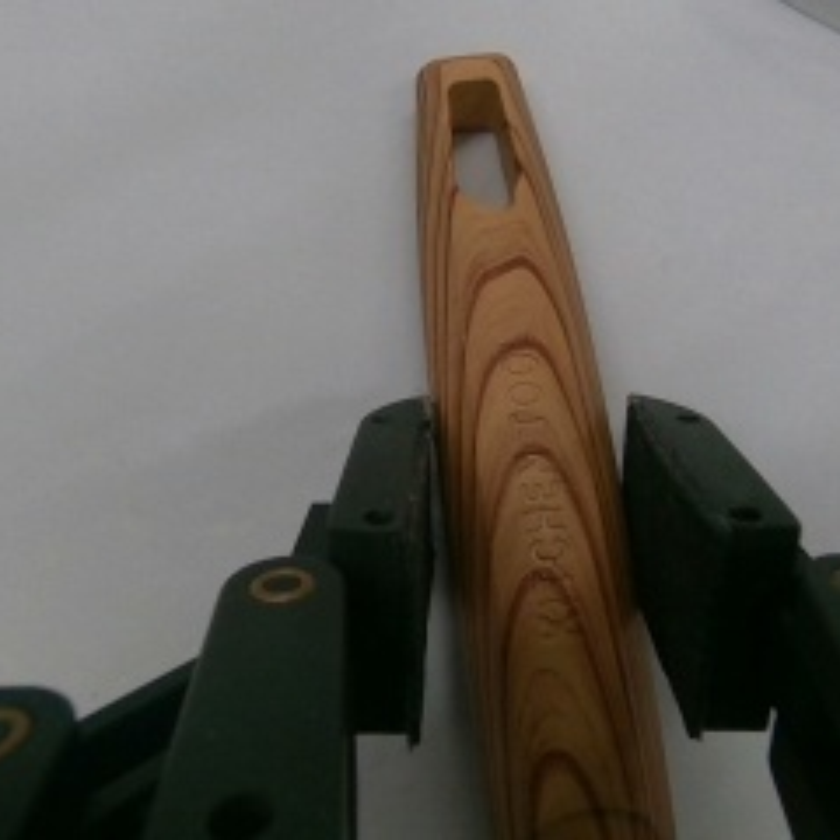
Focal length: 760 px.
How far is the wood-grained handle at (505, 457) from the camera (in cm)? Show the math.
Physical span ≈ 2.0 cm
Edges: (442, 468), (611, 440)
Apparent span = sqrt((611 - 442)^2 + (468 - 440)^2) = 171 px
Distance from the camera = focal length * physical span / apparent span = 760 * 2.0 / 171 = 8.9 cm
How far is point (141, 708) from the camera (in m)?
0.06
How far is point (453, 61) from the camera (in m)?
0.10
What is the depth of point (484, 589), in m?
0.09
